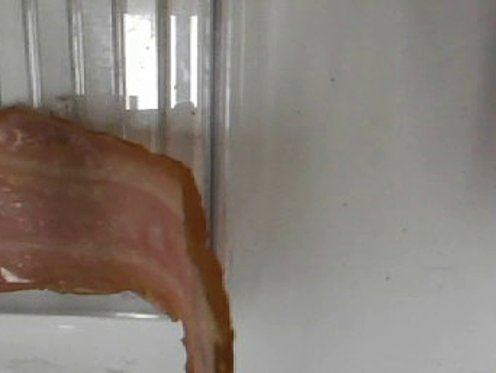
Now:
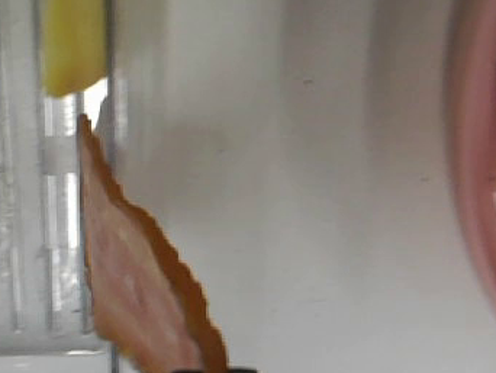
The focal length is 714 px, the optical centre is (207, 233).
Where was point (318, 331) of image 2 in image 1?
[436, 300]
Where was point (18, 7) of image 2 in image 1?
out of view
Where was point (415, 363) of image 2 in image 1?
out of view
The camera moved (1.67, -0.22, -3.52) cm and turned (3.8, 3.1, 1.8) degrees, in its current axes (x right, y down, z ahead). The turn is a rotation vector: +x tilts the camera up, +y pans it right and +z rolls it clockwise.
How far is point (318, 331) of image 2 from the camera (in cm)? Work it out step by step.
Match in image 1: (436, 300)
Lens distortion: small
Without the rotation = (436, 300) rotated by (-3.8, -3.1, -1.8) degrees = (398, 340)
Shift in x = 398 - 318 = 80 px
Pixels from centre = 398 - 207 = 191 px
Depth = (focal length * move right - pixels from centre * move ahead) / shift = (714 * 1.67 - 191 * (-3.52)) / 80 = (1192.38 - (-672.32)) / 80 = 1864.7 / 80 = 23.3 cm
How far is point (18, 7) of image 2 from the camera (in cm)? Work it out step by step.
Match in image 1: out of view, so can't triangulate
Depth by eye: about 20.5 cm
